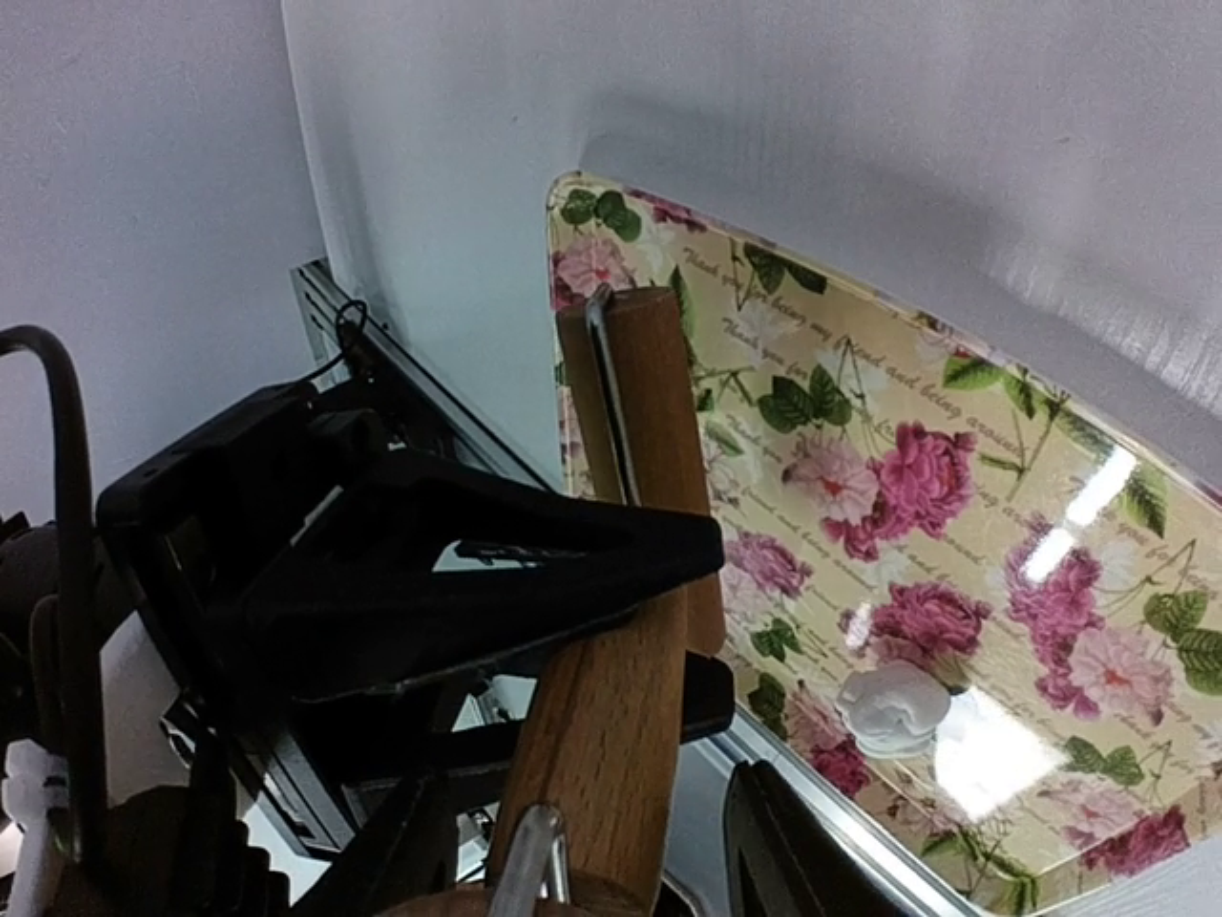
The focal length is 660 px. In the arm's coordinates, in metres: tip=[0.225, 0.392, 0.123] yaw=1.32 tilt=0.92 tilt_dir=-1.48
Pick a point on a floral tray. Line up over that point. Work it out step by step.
Floral tray: at (923, 505)
Where the gripper would land: (976, 453)
Offset right in the picture ≈ -0.008 m
Offset up in the picture ≈ -0.025 m
Picture right, in the arm's axes = (cos(yaw), sin(yaw)) = (cos(1.32), sin(1.32)) = (0.248, 0.969)
Picture up, in the arm's axes = (-sin(yaw), cos(yaw)) = (-0.969, 0.248)
Move = offset right × picture right + offset up × picture up = -0.008 × (0.248, 0.969) + (-0.025) × (-0.969, 0.248) = (0.022, -0.014) m
Goal = tip + move = (0.225, 0.392) + (0.022, -0.014) = (0.247, 0.378) m
Distance to move = √(0.022² + (-0.014)²) = 0.026 m
Lined up before the move (within 0.02 m)? 0.026 ≥ 0.02, so no
